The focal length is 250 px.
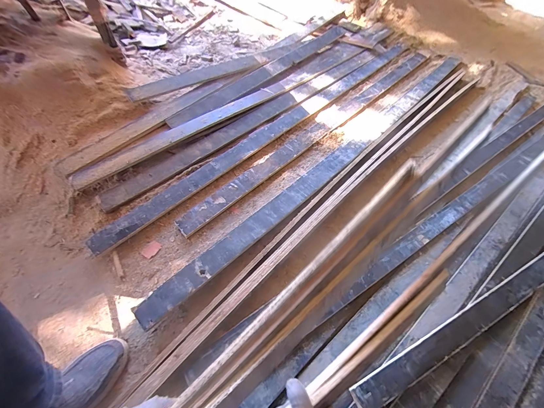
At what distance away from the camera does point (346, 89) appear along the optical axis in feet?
3.877

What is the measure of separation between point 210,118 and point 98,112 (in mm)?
370

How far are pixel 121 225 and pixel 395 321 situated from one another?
0.702 meters

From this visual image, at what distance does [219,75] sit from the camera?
108.9 cm

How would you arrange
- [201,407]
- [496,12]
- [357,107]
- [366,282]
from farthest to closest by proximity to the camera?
1. [496,12]
2. [357,107]
3. [366,282]
4. [201,407]

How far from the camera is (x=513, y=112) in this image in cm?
107.2

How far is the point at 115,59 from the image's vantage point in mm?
976

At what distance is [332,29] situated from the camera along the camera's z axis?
1414mm

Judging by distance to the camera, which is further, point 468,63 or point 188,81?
point 468,63

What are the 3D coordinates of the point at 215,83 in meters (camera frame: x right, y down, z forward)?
(-0.238, -0.512, 1.063)

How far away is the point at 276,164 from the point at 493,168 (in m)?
0.754

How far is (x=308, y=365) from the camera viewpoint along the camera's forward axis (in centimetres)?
52.7

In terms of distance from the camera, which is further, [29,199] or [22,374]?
[29,199]

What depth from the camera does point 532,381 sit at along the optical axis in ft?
1.739

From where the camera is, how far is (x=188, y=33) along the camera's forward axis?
1.393m

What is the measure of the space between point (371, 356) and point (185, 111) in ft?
3.127

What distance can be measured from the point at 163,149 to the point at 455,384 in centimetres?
99.0

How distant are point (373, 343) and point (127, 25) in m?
1.663

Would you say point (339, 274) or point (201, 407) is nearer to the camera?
point (201, 407)

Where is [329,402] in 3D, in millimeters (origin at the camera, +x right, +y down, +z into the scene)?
(91, 318, 401)

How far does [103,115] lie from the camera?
0.864m

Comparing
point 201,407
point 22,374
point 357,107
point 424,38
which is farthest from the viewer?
point 424,38

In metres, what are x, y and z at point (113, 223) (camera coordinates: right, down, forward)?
(-0.445, 0.055, 0.702)
